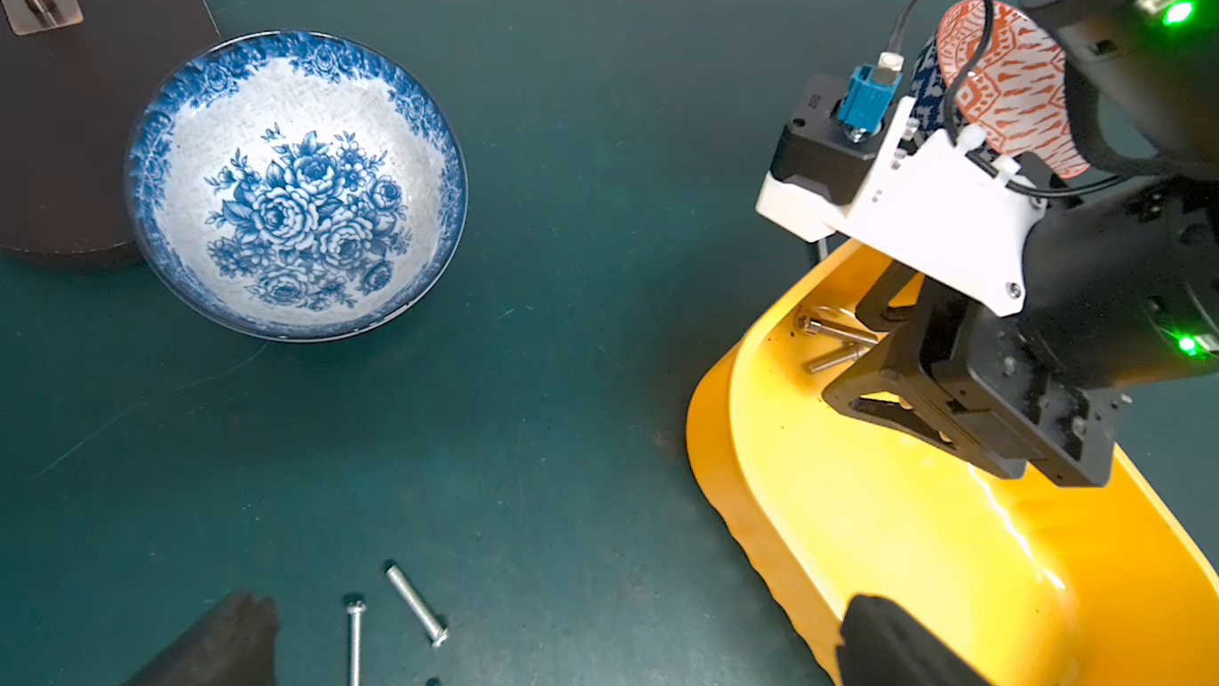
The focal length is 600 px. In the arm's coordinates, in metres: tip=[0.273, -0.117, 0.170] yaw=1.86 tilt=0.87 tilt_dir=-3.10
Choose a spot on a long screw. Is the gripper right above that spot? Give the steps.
Long screw: at (358, 604)
Spot straight below the gripper: (452, 575)
Offset right in the picture ≈ -0.035 m
Offset up in the picture ≈ -0.008 m
Picture right, in the arm's axes = (cos(yaw), sin(yaw)) = (cos(1.86), sin(1.86)) = (-0.285, 0.958)
Picture up, in the arm's axes = (-sin(yaw), cos(yaw)) = (-0.958, -0.285)
Move = offset right · picture right + offset up · picture up = -0.035 · (-0.285, 0.958) + (-0.008) · (-0.958, -0.285) = (0.018, -0.031) m
New position = tip + move = (0.273, -0.117) + (0.018, -0.031) = (0.291, -0.148) m
Distance to move = √(0.018² + (-0.031)²) = 0.036 m
Lined up (within 0.02 m)? 0.036 ≥ 0.02, so no
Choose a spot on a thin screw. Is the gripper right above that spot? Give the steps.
Thin screw: at (429, 618)
Spot straight below the gripper: (452, 575)
Offset right in the picture ≈ -0.008 m
Offset up in the picture ≈ -0.014 m
Picture right, in the arm's axes = (cos(yaw), sin(yaw)) = (cos(1.86), sin(1.86)) = (-0.285, 0.958)
Picture up, in the arm's axes = (-sin(yaw), cos(yaw)) = (-0.958, -0.285)
Move = offset right · picture right + offset up · picture up = -0.008 · (-0.285, 0.958) + (-0.014) · (-0.958, -0.285) = (0.016, -0.004) m
New position = tip + move = (0.273, -0.117) + (0.016, -0.004) = (0.289, -0.121) m
Distance to move = √(0.016² + (-0.004)²) = 0.016 m
Lined up (within 0.02 m)? 0.016 < 0.02, so yes
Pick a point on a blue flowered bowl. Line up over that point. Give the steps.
Blue flowered bowl: at (293, 163)
Spot straight below the gripper: (452, 575)
Offset right in the picture ≈ -0.078 m
Offset up in the picture ≈ 0.155 m
Picture right, in the arm's axes = (cos(yaw), sin(yaw)) = (cos(1.86), sin(1.86)) = (-0.285, 0.958)
Picture up, in the arm's axes = (-sin(yaw), cos(yaw)) = (-0.958, -0.285)
Move = offset right · picture right + offset up · picture up = -0.078 · (-0.285, 0.958) + 0.155 · (-0.958, -0.285) = (-0.126, -0.119) m
New position = tip + move = (0.273, -0.117) + (-0.126, -0.119) = (0.147, -0.236) m
Distance to move = √((-0.126)² + (-0.119)²) = 0.173 m
Lined up already (within 0.02 m)? 0.173 ≥ 0.02, so no
